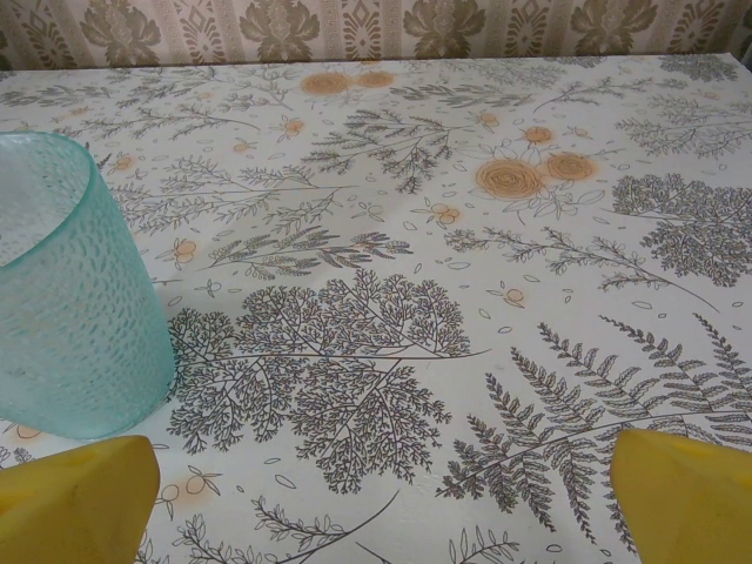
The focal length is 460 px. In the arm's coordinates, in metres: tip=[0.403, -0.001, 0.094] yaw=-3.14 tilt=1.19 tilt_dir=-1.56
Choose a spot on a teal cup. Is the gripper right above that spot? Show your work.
Teal cup: at (71, 295)
Spot straight below the gripper: (393, 554)
Error right in the image: about -0.085 m
Error up in the image: about 0.046 m
Image right, in the arm's axes = (cos(yaw), sin(yaw)) = (cos(-3.14), sin(-3.14)) = (-1.000, -0.002)
Image up, in the arm's axes = (-sin(yaw), cos(yaw)) = (0.002, -1.000)
Move = error right * image right + error up * image up = -0.085 * (-1.000, -0.002) + 0.046 * (0.002, -1.000) = (0.085, -0.046) m
Target = tip + move = (0.403, -0.001) + (0.085, -0.046) = (0.488, -0.047) m
Distance to move = sqrt(0.085^2 + (-0.046)^2) = 0.097 m
Lined up (within 0.02 m)? 0.097 >= 0.02, so no
